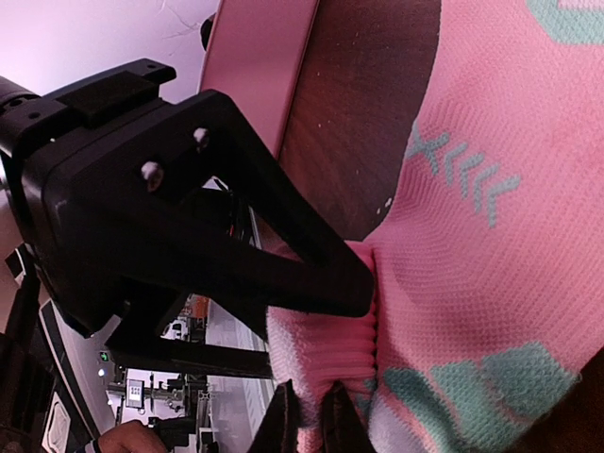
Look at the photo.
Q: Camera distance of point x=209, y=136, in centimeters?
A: 8.7 centimeters
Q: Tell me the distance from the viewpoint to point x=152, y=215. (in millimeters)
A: 60 millimeters
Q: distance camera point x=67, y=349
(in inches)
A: 96.0 inches
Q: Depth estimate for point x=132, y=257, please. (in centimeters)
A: 6.0 centimeters
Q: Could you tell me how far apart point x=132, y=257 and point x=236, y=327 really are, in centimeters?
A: 32.5 centimeters
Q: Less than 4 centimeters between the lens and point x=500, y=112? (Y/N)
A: N
